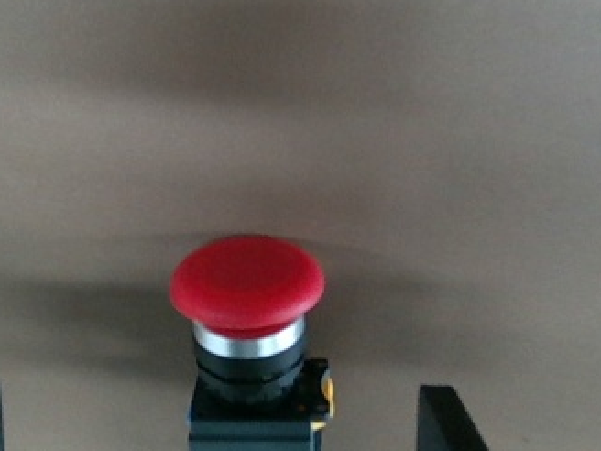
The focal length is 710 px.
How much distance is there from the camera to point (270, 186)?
192 millimetres

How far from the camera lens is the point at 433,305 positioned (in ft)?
0.674

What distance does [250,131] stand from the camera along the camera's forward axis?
0.608 ft

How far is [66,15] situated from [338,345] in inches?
4.66

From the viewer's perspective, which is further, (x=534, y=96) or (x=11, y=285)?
(x=11, y=285)

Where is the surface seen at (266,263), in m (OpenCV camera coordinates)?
(-0.009, 0.009, 0.186)

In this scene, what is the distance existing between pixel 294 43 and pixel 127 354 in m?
0.104

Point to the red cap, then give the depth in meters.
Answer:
(250, 285), 0.177 meters

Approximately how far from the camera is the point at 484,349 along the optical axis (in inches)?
8.31

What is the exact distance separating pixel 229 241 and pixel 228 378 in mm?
36

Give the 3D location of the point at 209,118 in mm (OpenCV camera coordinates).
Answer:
(-24, -28, 184)

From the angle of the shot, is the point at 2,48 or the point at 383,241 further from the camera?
the point at 383,241

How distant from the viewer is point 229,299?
0.566 ft

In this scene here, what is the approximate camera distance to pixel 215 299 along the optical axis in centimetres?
17.3

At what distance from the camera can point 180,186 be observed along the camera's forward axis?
0.192 m

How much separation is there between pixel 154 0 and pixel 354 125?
0.198ft

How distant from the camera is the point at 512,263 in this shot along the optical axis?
0.657 feet
